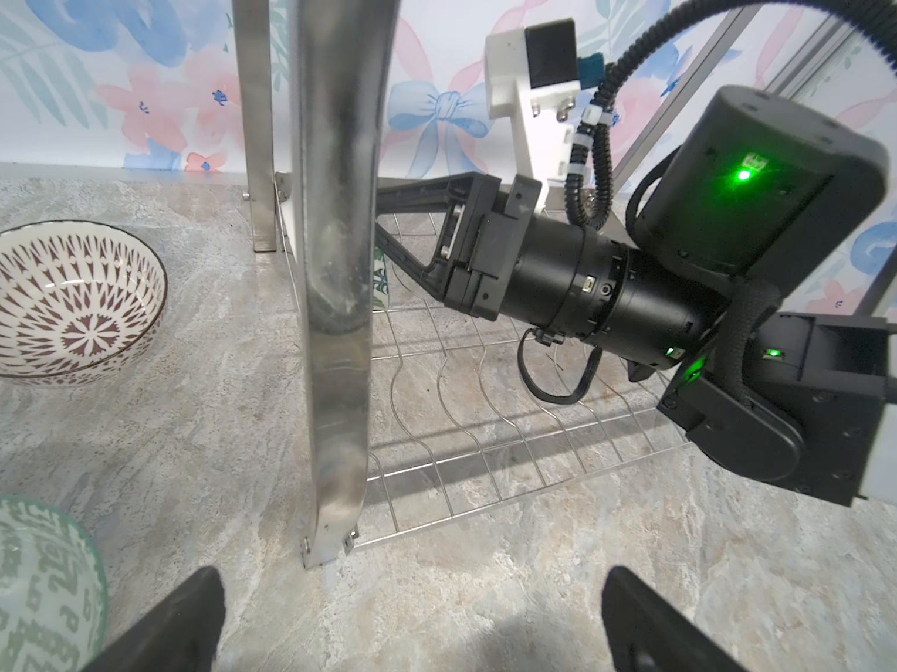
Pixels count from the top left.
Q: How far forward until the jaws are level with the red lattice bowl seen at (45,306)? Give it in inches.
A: 7.9 inches
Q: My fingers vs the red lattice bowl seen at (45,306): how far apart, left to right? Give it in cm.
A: 25.4 centimetres to the left
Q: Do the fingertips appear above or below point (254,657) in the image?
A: above
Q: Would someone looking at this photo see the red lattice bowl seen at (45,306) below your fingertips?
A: no
